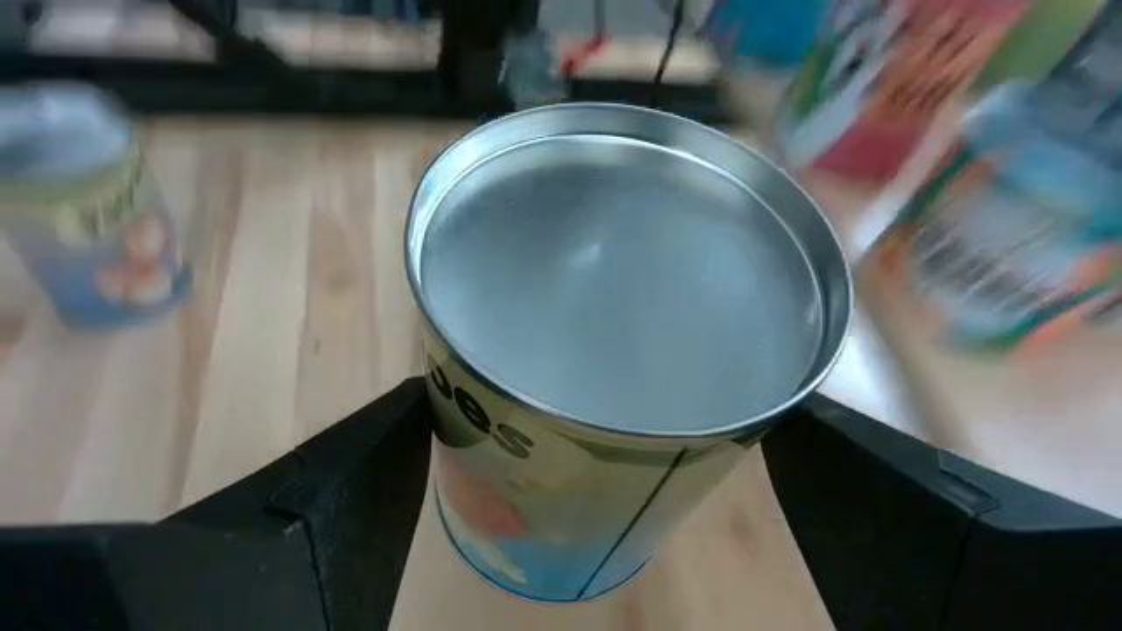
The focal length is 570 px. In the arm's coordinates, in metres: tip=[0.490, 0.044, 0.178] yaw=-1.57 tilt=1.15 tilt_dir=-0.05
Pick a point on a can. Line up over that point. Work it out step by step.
Can: at (628, 272)
Going straight down, the gripper lands at: (611, 413)
Gap right in the picture ≈ -0.002 m
Gap up in the picture ≈ 0.005 m
Picture right, in the arm's axes = (cos(yaw), sin(yaw)) = (cos(-1.57), sin(-1.57)) = (0.001, -1.000)
Picture up, in the arm's axes = (-sin(yaw), cos(yaw)) = (1.000, 0.001)
Move = gap right × picture right + gap up × picture up = -0.002 × (0.001, -1.000) + 0.005 × (1.000, 0.001) = (0.005, 0.002) m
Target = tip + move = (0.490, 0.044) + (0.005, 0.002) = (0.495, 0.046) m
Distance to move = √(0.005² + 0.002²) = 0.005 m
Lined up already (within 0.02 m)? 0.005 < 0.02, so yes
